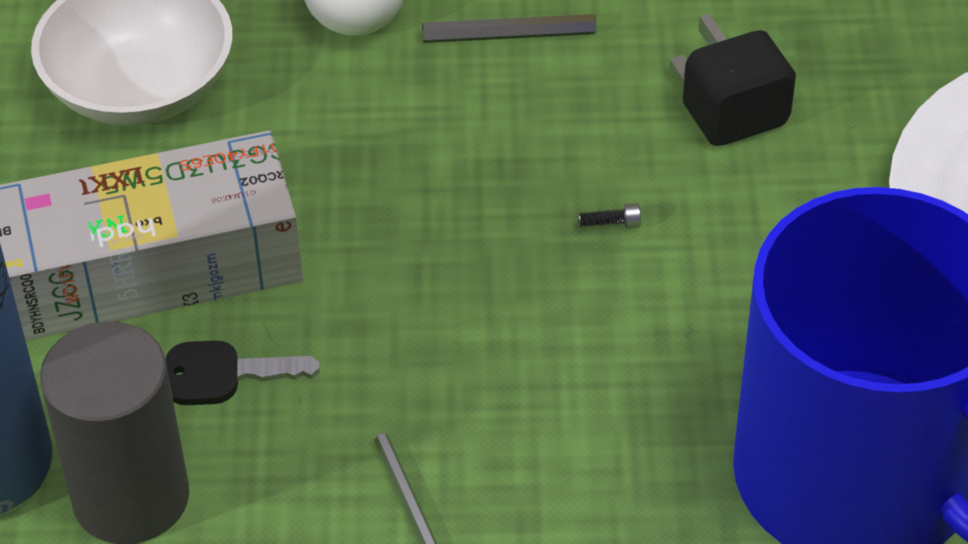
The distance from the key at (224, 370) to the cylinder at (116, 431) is 3.9 inches.
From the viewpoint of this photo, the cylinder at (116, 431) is 30.7 inches away.
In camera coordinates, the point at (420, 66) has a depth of 38.5 inches.
